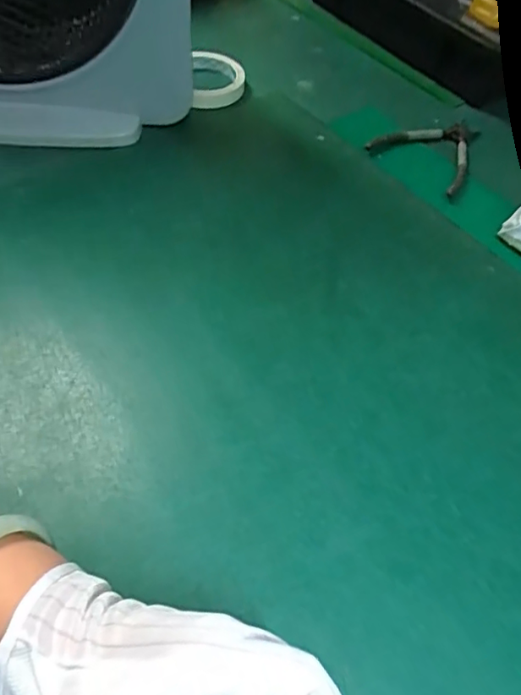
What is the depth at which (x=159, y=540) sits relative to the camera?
0.318m

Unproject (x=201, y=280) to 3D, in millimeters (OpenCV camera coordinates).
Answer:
(-49, -56, 428)

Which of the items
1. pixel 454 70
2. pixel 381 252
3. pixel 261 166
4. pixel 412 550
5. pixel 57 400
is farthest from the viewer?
pixel 454 70

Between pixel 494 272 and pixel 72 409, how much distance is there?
0.382 m

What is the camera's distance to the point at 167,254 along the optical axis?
1.478ft

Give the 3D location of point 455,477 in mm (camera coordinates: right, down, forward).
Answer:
(132, 88, 348)

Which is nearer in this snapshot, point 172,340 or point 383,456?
point 383,456

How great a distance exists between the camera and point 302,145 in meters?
0.550

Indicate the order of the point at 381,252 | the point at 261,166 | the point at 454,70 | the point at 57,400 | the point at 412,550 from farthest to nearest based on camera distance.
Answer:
the point at 454,70 > the point at 261,166 > the point at 381,252 > the point at 57,400 > the point at 412,550

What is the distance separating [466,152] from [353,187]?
15.8cm

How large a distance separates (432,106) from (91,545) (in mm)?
589

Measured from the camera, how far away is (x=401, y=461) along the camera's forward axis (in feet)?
1.155

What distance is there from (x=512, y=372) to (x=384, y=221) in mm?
181

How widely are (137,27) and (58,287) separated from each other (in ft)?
0.812

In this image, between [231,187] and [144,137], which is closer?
[231,187]

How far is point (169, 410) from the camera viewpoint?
0.363 m

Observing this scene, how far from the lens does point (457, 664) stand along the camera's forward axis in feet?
0.946

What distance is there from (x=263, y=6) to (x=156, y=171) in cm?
36.2

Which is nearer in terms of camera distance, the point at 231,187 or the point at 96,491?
the point at 96,491

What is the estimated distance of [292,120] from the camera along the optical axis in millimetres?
581

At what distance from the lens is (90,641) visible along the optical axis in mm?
217

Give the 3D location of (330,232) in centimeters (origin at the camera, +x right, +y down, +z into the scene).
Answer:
(6.4, -10.5, 46.9)

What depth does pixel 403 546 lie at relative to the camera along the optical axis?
324 mm
